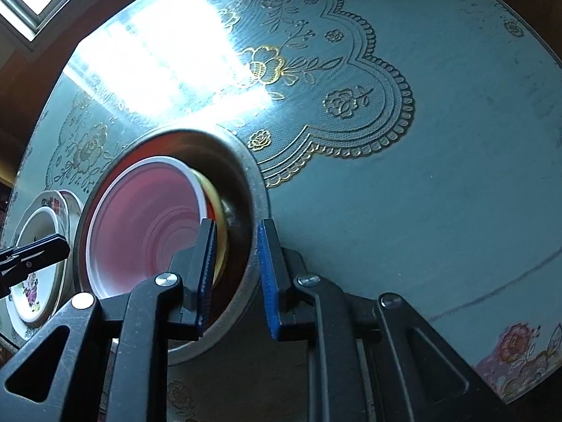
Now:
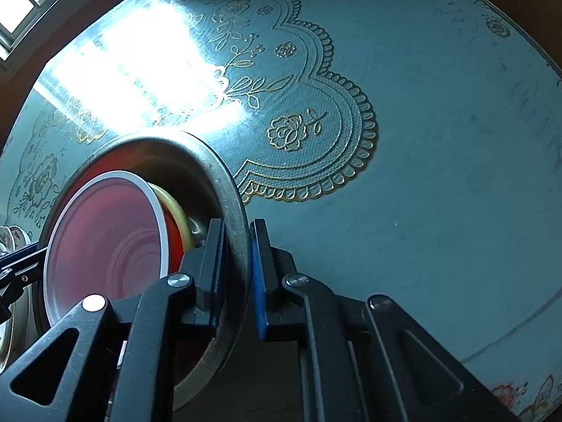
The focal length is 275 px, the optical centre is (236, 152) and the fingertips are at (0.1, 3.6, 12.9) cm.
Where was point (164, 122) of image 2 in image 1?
[224, 92]
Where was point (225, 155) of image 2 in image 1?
[288, 120]
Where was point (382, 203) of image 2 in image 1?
[419, 161]
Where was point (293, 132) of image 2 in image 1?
[345, 103]
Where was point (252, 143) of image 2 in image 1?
[310, 111]
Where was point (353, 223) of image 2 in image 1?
[396, 176]
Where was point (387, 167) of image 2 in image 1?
[422, 134]
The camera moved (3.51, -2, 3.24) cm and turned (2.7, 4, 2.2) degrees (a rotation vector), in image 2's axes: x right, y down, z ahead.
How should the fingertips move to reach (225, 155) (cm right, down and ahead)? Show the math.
Same point in image 1: (288, 120)
Lens distortion: small
Corrected for the turn = (288, 120) rotated by (-2.7, -4, -2.2) degrees = (267, 132)
Shift in x = 267 - 225 = 42 px
Pixels from centre = 267 - 236 = 31 px
Depth = (focal length * move right - pixels from centre * move ahead) / shift = (275 * 3.51 - 31 * 3.24) / 42 = (965.25 - 100.44) / 42 = 864.81 / 42 = 20.6 cm
Right of the camera = (x - centre x) * depth / focal length = (225 - 236) * 20.6 / 275 = -0.8 cm
Down from the camera = (y - centre y) * depth / focal length = (155 - 152) * 20.6 / 275 = 0.2 cm
From the fingertips = (right, down, depth) - fingertips = (-0.8, 0.2, 20.6) - (0.1, 3.6, 12.9) = (-0.9, -3.4, 7.7) cm
If I closed now, would that point be between the fingertips? no
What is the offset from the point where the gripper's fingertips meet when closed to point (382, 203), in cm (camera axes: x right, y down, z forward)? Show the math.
Same point in image 1: (419, 161)
Lens distortion: too large to triangulate
Depth: about 14.0 cm
Right of the camera: about 8.4 cm
Down from the camera: about 2.9 cm
From the fingertips = (right, down, depth) - fingertips = (8.4, 2.9, 14.0) - (0.1, 3.6, 12.9) = (8.3, -0.7, 1.1) cm
If I closed now, would that point be between the fingertips? no
